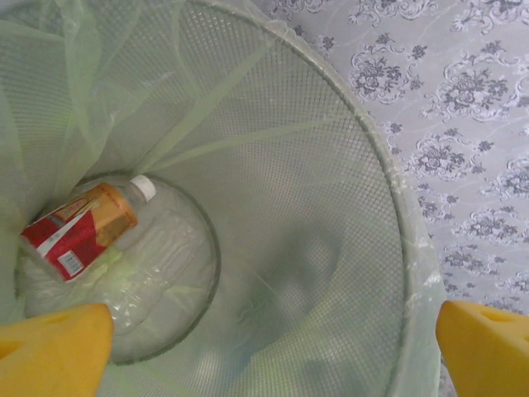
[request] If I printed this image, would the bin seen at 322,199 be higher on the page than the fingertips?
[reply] yes
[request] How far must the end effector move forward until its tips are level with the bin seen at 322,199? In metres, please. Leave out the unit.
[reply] 0.161
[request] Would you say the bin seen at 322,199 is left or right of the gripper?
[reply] right
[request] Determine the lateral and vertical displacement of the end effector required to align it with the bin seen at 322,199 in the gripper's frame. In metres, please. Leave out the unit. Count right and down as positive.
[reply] [0.039, 0.039]
